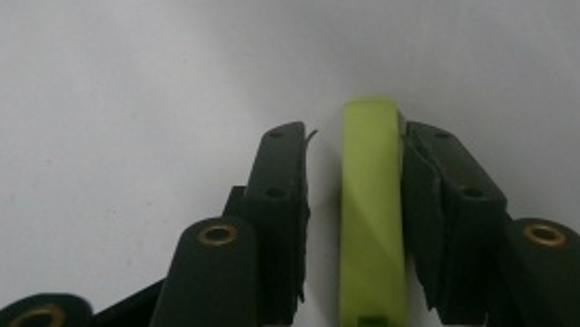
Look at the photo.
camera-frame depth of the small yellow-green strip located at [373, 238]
Approx. 8.7 centimeters
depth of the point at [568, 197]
Approx. 10.5 centimeters
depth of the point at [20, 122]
Approx. 13.9 centimeters
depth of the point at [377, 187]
Approx. 9.2 centimeters
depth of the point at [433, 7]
Approx. 13.5 centimeters
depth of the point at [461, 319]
Approx. 7.8 centimeters
